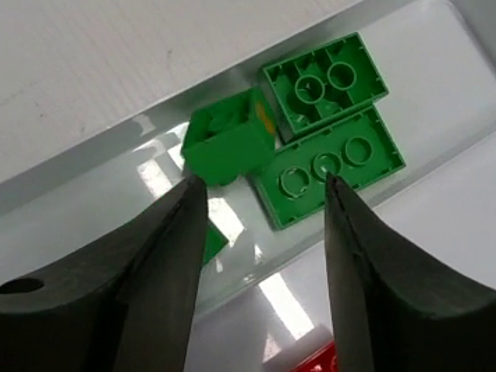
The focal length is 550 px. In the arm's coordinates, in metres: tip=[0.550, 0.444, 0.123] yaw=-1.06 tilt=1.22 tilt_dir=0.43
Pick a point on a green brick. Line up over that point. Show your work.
Green brick: at (229, 137)
Going straight down, the gripper lands at: (231, 232)
Offset right in the picture ≈ -0.006 m
Offset up in the picture ≈ 0.025 m
Picture right, in the arm's axes = (cos(yaw), sin(yaw)) = (cos(-1.06), sin(-1.06)) = (0.489, -0.872)
Picture up, in the arm's axes = (-sin(yaw), cos(yaw)) = (0.872, 0.489)
Move = offset right × picture right + offset up × picture up = -0.006 × (0.489, -0.872) + 0.025 × (0.872, 0.489) = (0.019, 0.017) m
New position = tip + move = (0.550, 0.444) + (0.019, 0.017) = (0.569, 0.461) m
Length of the move = √(0.019² + 0.017²) = 0.025 m
Already lined up (within 0.02 m)? 0.025 ≥ 0.02, so no
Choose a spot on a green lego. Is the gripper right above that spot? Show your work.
Green lego: at (357, 148)
Going straight down, the gripper lands at: (231, 232)
Offset right in the picture ≈ 0.054 m
Offset up in the picture ≈ 0.036 m
Picture right, in the arm's axes = (cos(yaw), sin(yaw)) = (cos(-1.06), sin(-1.06)) = (0.489, -0.872)
Picture up, in the arm's axes = (-sin(yaw), cos(yaw)) = (0.872, 0.489)
Move = offset right × picture right + offset up × picture up = 0.054 × (0.489, -0.872) + 0.036 × (0.872, 0.489) = (0.058, -0.029) m
New position = tip + move = (0.550, 0.444) + (0.058, -0.029) = (0.608, 0.415) m
Length of the move = √(0.058² + (-0.029)²) = 0.065 m
Lined up (within 0.02 m)? 0.065 ≥ 0.02, so no
